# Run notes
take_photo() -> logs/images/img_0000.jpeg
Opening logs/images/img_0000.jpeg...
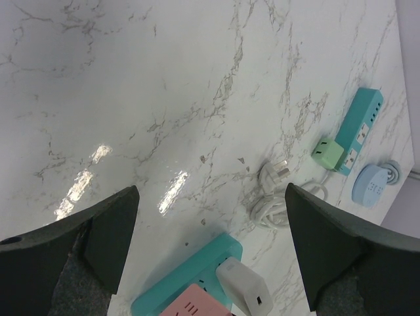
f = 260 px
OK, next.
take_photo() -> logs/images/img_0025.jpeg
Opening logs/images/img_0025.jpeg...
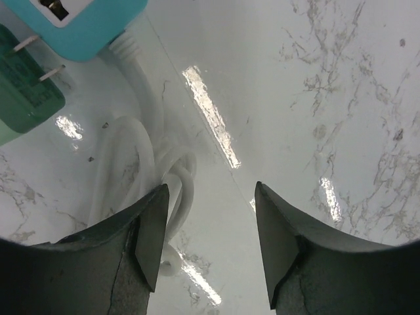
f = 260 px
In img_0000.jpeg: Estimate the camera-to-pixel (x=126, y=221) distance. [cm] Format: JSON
{"result_cm": 12.9}

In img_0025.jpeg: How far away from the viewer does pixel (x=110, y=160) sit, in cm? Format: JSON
{"result_cm": 15.8}

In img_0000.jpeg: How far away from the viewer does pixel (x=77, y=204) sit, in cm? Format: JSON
{"result_cm": 22.1}

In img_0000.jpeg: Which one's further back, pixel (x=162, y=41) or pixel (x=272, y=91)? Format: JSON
{"result": "pixel (x=272, y=91)"}

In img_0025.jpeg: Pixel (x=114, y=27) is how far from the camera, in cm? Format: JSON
{"result_cm": 10.8}

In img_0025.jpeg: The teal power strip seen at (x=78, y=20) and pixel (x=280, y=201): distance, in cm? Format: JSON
{"result_cm": 11.3}

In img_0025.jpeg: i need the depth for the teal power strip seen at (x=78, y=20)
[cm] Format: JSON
{"result_cm": 10.3}

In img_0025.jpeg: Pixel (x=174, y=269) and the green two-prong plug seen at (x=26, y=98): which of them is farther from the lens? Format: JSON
{"result": "pixel (x=174, y=269)"}

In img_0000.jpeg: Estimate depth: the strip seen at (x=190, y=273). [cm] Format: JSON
{"result_cm": 30.7}

